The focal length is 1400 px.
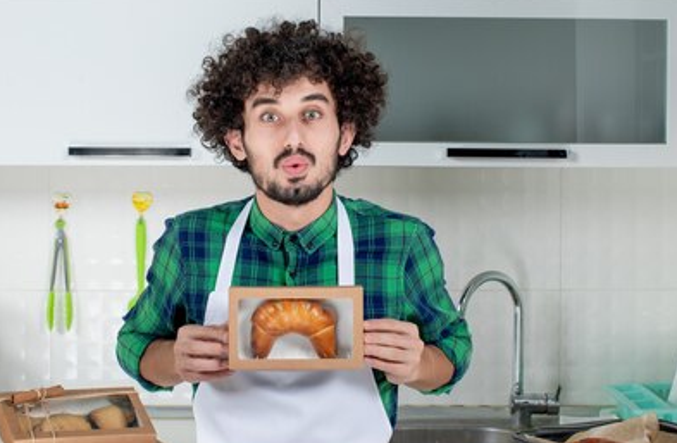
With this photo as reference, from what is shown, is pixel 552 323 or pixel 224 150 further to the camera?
pixel 552 323

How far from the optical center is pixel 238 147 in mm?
2186

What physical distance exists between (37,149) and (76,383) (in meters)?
0.64

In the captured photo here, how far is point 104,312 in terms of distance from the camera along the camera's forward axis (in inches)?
122

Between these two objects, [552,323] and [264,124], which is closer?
[264,124]

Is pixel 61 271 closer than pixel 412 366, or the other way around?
pixel 412 366

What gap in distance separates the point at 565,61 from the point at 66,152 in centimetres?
99

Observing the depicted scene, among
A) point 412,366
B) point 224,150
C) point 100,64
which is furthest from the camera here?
point 100,64

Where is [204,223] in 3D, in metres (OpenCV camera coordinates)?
(-0.21, 0.00, 2.20)

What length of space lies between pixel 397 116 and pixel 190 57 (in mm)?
421

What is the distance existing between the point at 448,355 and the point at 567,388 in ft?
3.50

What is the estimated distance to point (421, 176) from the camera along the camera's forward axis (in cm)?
310

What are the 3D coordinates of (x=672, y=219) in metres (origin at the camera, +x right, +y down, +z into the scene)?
(0.75, 0.00, 3.14)

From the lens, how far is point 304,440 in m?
2.11

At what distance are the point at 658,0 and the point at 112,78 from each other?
1.08 m

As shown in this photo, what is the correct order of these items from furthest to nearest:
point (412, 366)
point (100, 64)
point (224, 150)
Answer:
point (100, 64), point (224, 150), point (412, 366)

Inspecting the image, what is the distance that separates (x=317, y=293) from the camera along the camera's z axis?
1724 mm

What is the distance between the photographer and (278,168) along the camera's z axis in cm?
205

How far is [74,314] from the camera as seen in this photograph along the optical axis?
3090mm

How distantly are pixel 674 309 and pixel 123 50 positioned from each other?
1361 mm

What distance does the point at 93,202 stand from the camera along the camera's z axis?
121 inches

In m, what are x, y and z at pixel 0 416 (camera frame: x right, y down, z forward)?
(-0.39, 0.22, 1.60)

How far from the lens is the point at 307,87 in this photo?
2080 mm
